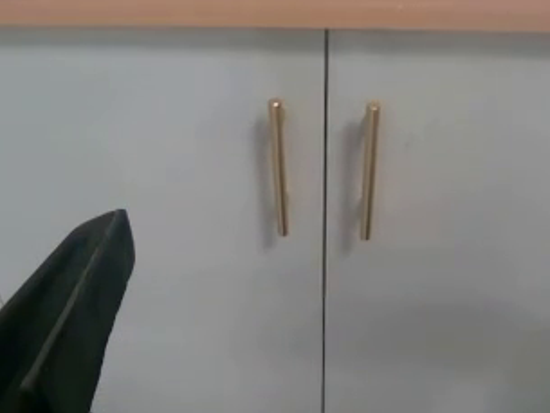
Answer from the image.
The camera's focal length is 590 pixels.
Question: How far off is the spot at (516, 345) from whoever took this picture? I need it in cm. Roughly is fine. Number only.
Answer: 68

Question: How far is it from the spot at (516, 345) over to the spot at (540, 374)? I need it in cm. Roughly is fine. Number only.
Answer: 7

Question: Along the viewing direction, how far away is the spot at (540, 374)? I need it in cm. Roughly is fine. Number only.
Answer: 71

